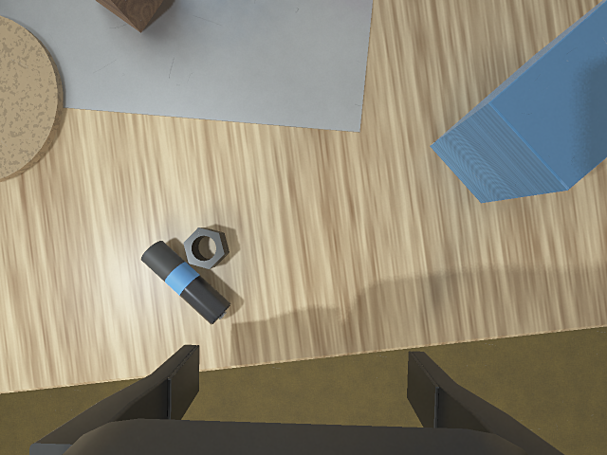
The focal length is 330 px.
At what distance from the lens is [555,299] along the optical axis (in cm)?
17.1

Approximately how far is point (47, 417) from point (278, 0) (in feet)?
4.97

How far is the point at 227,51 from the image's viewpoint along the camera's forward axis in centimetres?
17.8

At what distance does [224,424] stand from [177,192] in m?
0.14

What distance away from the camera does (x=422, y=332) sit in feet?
0.57

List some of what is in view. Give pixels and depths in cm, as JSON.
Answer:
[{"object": "block", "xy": [538, 120], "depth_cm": 11.2}, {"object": "nut", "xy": [194, 248], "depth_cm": 17.5}, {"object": "battery", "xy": [186, 282], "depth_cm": 16.7}]

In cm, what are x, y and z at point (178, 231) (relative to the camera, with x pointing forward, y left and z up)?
(18.1, 6.8, -0.2)

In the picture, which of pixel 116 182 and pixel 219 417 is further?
pixel 219 417

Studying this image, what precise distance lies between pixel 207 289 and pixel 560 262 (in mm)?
182

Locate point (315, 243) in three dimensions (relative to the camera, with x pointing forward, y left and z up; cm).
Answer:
(17.7, -0.6, -0.8)

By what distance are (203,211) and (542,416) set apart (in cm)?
135.4

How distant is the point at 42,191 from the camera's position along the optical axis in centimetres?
18.5

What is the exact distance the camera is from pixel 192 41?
0.588 ft

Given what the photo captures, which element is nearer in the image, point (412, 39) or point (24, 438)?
point (412, 39)

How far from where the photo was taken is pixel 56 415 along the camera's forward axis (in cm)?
114.3

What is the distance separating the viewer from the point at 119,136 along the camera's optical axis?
182mm

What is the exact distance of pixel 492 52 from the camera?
0.566 ft
